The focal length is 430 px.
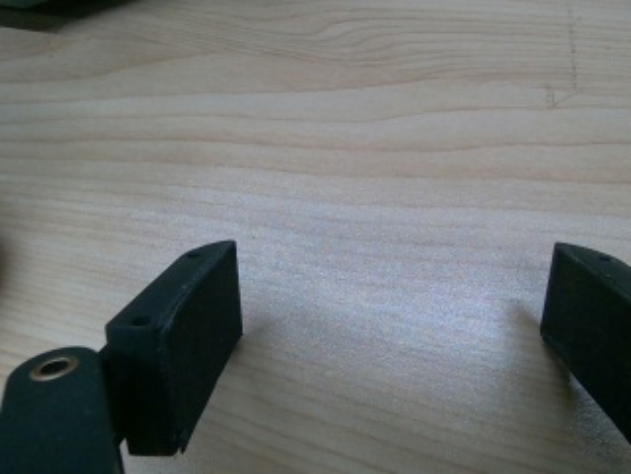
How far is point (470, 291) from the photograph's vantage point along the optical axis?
9.2 centimetres

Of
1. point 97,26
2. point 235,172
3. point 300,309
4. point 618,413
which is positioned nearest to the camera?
point 618,413

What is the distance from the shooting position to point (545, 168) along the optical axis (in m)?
0.107

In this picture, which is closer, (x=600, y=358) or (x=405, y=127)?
(x=600, y=358)

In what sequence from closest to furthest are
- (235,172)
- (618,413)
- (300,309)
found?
1. (618,413)
2. (300,309)
3. (235,172)

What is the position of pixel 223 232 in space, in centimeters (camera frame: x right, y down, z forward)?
(-2.2, -0.1, 10.8)

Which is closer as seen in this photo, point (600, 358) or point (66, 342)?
point (600, 358)

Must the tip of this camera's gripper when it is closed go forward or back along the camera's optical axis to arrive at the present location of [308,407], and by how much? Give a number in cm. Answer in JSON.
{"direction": "back", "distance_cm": 2.7}

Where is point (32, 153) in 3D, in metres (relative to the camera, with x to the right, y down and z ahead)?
(-0.080, -0.024, 0.129)

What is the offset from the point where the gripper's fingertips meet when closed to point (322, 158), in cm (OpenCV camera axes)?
(-1.7, -2.7, 0.5)

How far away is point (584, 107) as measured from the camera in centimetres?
11.6

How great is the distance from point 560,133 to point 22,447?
127 mm

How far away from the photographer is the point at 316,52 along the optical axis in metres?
0.139

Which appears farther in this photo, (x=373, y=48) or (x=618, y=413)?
(x=373, y=48)

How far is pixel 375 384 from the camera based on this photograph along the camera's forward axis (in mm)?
85

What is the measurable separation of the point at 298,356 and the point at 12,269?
0.074 m

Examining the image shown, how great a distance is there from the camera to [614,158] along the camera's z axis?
0.348ft

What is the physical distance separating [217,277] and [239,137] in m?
0.060

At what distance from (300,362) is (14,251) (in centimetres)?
7.8

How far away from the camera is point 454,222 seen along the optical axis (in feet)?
0.333

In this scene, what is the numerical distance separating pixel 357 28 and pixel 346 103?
3.6 cm

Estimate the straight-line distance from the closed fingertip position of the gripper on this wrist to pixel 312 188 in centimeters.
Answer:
2.7

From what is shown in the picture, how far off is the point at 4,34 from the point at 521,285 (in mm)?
190

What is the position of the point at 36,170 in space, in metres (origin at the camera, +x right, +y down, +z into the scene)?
(-0.077, -0.018, 0.125)

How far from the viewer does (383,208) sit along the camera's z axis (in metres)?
0.106

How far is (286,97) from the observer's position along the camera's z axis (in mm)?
130

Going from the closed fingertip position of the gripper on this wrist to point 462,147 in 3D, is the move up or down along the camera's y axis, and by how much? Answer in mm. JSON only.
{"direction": "up", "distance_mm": 31}
